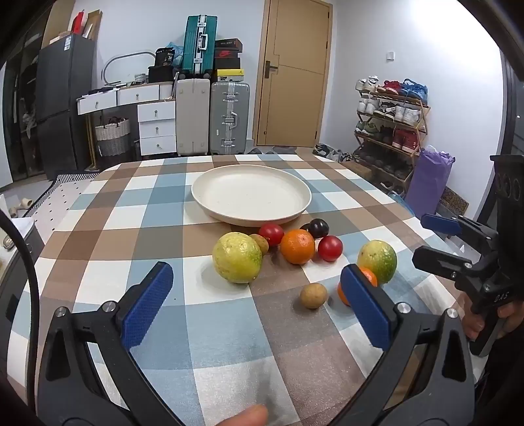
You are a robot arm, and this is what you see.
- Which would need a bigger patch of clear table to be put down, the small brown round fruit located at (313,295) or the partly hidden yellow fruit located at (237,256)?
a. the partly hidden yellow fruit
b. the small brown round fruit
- a.
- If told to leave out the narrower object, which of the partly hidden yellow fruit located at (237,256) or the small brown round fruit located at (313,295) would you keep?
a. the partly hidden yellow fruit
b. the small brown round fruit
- a.
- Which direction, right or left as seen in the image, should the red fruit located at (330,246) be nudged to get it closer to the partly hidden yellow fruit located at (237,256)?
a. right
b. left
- b.
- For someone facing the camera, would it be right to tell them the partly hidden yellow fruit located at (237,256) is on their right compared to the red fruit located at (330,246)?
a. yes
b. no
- a.
